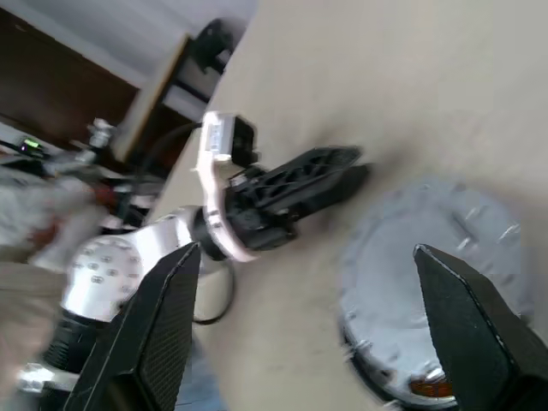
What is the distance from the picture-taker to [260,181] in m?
0.228

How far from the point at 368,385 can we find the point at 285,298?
0.103 meters

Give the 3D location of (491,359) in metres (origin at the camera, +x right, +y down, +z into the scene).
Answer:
(0.043, 0.030, 0.066)

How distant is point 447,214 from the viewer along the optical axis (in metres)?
0.163

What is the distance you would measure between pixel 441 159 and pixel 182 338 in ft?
0.592

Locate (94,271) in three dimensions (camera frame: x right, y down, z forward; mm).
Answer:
(-131, 49, 252)

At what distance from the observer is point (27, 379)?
0.246m

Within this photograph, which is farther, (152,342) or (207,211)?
(207,211)

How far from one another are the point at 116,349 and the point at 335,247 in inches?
7.43

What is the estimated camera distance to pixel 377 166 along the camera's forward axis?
0.241 m

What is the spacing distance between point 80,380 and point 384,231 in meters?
0.164

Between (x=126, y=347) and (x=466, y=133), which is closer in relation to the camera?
(x=126, y=347)

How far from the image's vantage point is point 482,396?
67 millimetres

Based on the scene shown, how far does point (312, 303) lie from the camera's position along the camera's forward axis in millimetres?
229

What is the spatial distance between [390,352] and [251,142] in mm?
182

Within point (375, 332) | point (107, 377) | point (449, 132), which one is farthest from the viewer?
point (449, 132)

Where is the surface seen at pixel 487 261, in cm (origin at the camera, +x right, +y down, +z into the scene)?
(8.9, 2.3, 13.8)

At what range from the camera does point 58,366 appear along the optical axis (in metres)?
0.248

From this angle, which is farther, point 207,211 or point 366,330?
point 207,211

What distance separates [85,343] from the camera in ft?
0.821

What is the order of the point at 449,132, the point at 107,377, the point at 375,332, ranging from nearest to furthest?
the point at 107,377 < the point at 375,332 < the point at 449,132

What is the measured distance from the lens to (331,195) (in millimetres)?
222
